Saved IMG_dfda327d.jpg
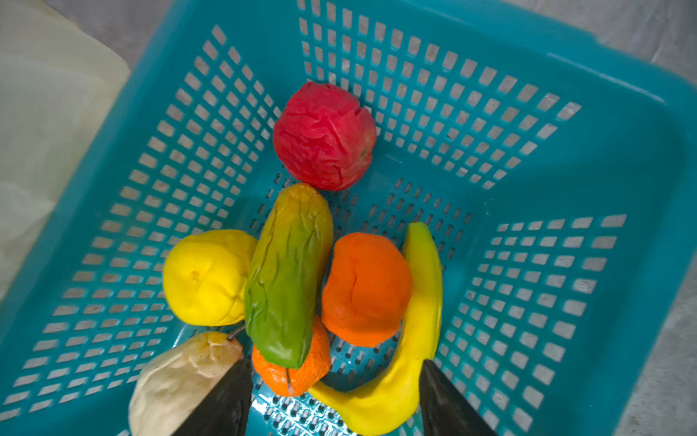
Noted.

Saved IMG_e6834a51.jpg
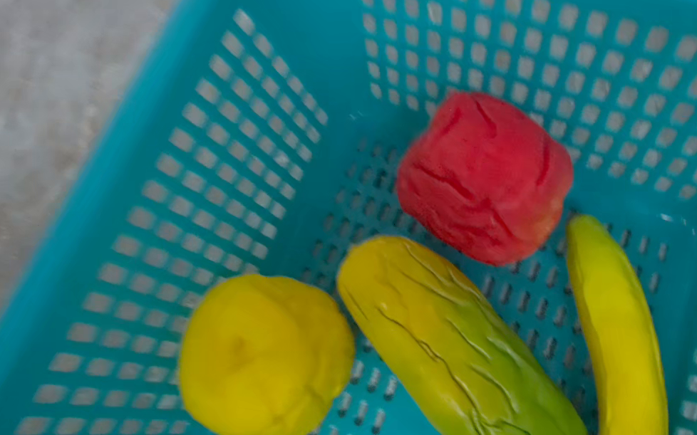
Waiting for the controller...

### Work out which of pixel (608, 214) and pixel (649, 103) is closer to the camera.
pixel (649, 103)

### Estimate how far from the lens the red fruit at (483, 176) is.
about 0.184 m

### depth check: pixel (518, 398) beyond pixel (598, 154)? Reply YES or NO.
NO

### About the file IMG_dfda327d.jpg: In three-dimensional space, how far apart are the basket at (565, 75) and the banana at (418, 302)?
about 0.133 m

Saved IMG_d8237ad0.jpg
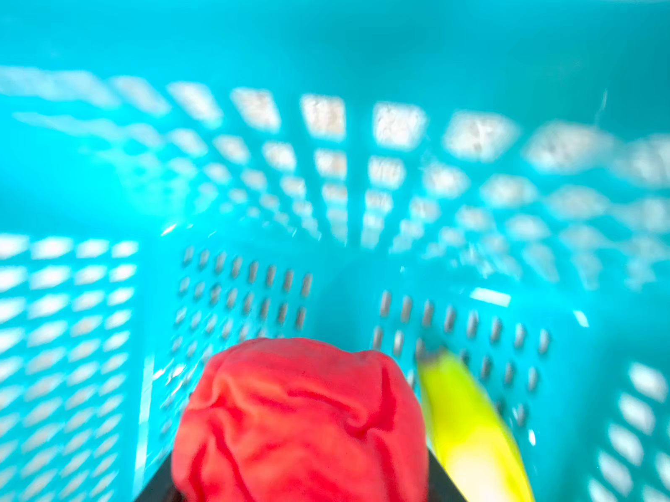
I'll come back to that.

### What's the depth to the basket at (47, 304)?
about 0.097 m

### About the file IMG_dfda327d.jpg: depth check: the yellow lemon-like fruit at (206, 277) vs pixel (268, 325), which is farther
the yellow lemon-like fruit at (206, 277)

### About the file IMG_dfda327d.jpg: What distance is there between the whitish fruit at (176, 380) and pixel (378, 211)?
about 0.183 m

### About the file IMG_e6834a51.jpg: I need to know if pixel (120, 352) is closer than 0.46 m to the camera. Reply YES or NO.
YES

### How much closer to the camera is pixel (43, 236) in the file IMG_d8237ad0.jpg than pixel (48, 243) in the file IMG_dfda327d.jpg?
0.036 m

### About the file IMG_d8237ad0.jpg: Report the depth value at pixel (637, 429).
about 0.101 m

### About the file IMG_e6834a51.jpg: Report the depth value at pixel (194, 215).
about 0.210 m

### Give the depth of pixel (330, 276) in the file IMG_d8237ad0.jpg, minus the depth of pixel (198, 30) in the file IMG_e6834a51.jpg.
-0.057 m

